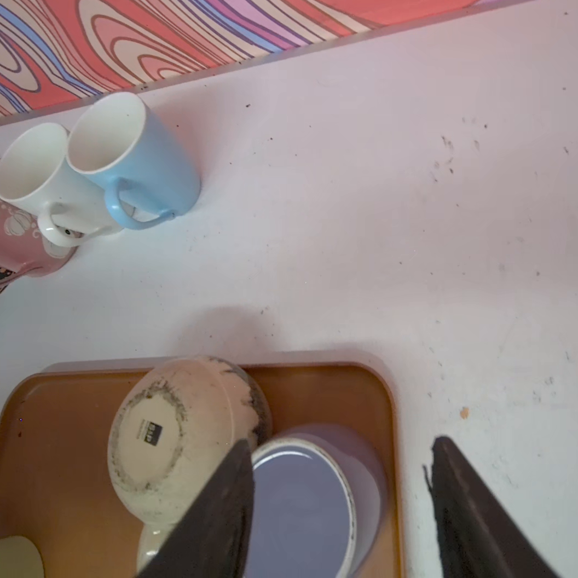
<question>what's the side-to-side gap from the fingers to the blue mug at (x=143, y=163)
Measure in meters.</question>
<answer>left by 0.178 m</answer>
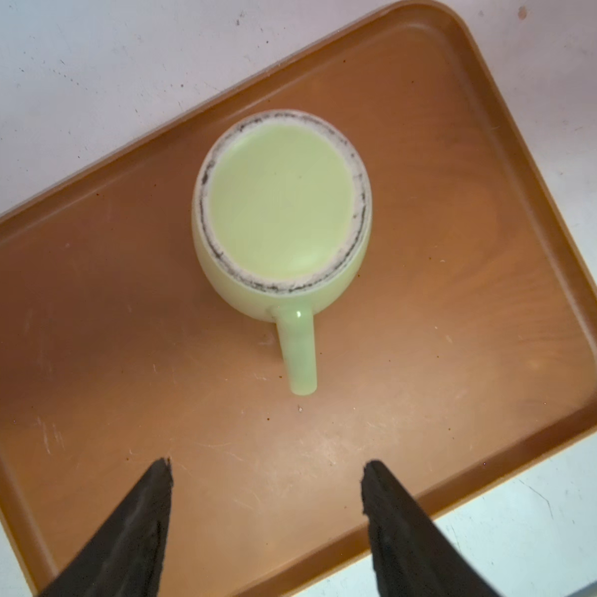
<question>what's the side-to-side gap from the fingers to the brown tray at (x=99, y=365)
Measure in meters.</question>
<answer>left by 0.105 m</answer>
